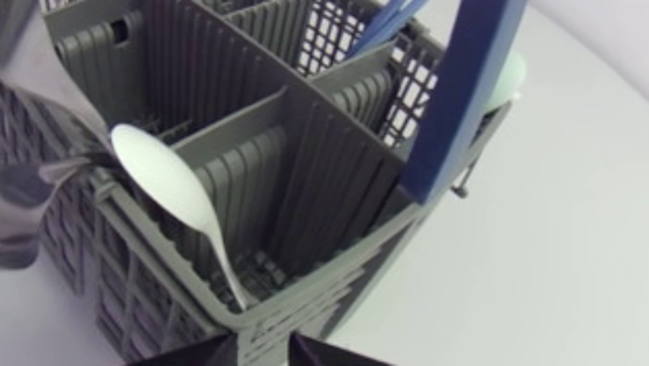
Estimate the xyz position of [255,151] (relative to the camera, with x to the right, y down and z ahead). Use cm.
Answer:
(-2.6, -1.2, 17.8)

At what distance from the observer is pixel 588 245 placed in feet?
1.044

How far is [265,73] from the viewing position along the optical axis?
0.597 feet

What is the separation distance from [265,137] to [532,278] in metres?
0.205

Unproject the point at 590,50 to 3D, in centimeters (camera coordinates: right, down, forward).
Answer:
(37.4, -18.9, 56.5)

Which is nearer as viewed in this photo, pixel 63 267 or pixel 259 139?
pixel 259 139

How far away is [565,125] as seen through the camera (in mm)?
413

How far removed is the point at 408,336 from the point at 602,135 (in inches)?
13.19

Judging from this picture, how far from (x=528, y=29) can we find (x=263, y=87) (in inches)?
18.61

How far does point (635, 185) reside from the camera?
15.35 inches

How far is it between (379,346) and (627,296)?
214 mm

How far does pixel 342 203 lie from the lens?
0.604 ft

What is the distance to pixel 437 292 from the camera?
0.258m

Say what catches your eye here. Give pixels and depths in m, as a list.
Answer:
- basket (244,162): 0.175 m

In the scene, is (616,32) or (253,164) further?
(616,32)

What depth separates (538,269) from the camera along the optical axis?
28.9 cm

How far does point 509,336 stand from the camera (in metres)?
0.252
